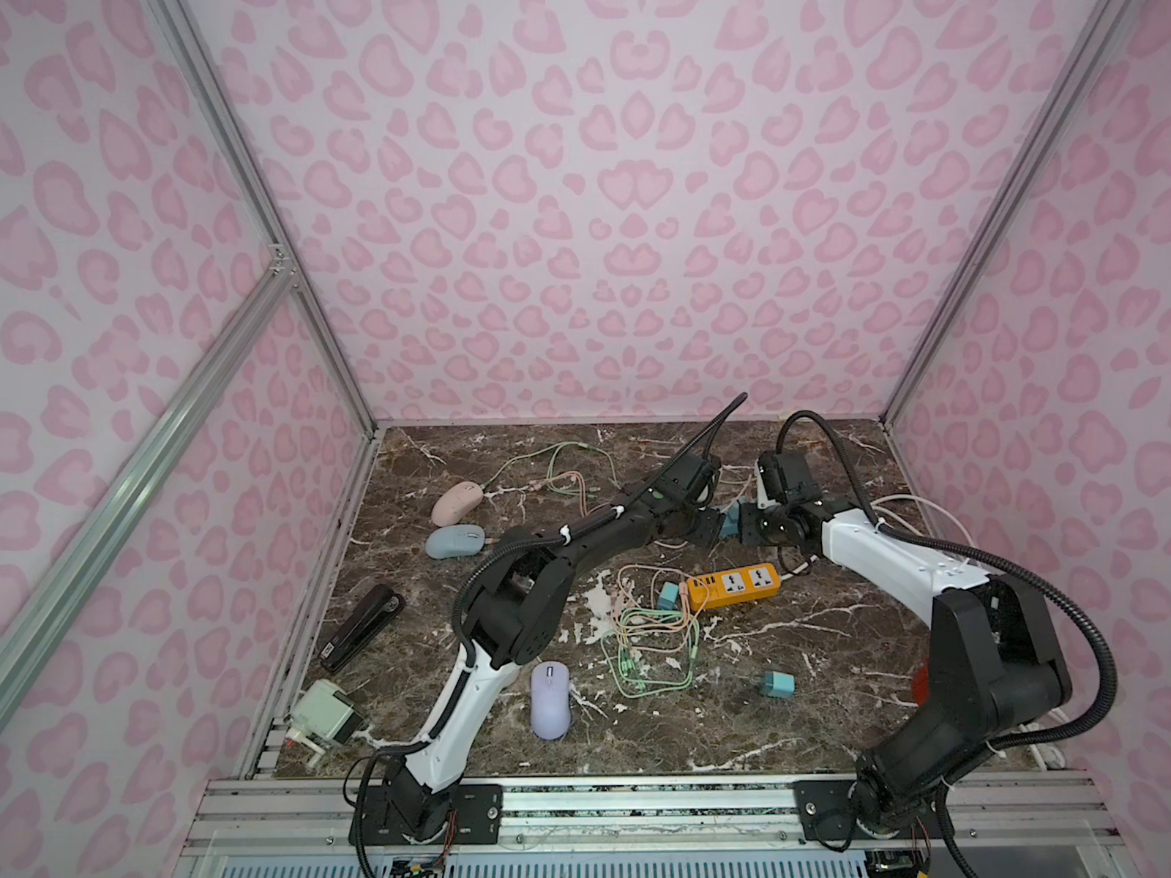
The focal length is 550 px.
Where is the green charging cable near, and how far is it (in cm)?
(610, 650), 90.2 cm
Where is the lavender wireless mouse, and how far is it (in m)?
(550, 680), 0.843 m
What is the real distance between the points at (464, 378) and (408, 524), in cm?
33.5
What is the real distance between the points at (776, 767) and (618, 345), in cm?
79.6
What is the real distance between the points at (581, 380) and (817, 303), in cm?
49.8
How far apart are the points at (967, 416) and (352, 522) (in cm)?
121.2
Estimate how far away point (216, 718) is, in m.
0.805
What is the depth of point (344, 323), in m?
1.082
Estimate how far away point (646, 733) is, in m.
0.824
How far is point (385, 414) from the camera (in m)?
1.271
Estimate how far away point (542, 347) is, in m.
1.125
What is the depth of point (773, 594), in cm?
95.8
